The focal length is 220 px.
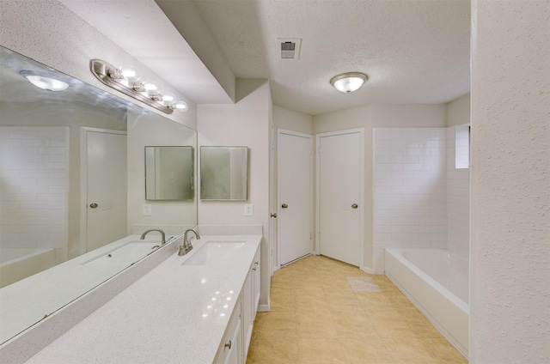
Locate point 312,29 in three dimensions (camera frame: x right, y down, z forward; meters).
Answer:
(0.26, -1.05, 1.52)

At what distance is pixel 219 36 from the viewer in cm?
159

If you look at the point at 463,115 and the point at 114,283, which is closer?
the point at 114,283

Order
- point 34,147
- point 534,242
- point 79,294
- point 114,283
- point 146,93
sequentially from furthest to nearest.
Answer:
point 146,93, point 114,283, point 79,294, point 34,147, point 534,242

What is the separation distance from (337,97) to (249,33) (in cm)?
159

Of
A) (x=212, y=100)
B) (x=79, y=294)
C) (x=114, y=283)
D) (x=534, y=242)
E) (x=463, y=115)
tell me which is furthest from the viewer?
(x=463, y=115)

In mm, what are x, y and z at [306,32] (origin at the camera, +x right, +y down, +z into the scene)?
(220, -1053, 1552)

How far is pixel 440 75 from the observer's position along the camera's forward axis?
87.9 inches

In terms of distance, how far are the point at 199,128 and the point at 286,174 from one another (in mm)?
1490

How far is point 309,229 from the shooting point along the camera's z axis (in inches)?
143

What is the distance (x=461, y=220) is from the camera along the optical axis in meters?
2.77

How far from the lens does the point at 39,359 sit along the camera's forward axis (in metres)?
0.72

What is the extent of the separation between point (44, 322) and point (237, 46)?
6.16 feet

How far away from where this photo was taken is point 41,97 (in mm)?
771

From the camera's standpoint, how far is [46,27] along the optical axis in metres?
0.81

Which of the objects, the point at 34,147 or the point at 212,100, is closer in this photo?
the point at 34,147

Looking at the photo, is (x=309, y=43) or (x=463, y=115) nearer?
(x=309, y=43)

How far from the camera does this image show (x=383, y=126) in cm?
305

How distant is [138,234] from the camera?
134cm

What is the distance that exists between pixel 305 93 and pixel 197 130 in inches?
53.8

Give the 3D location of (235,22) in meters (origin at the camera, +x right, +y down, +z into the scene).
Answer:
(-0.26, -1.05, 1.46)

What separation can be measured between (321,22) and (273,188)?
2001 millimetres

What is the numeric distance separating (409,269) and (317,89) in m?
2.27
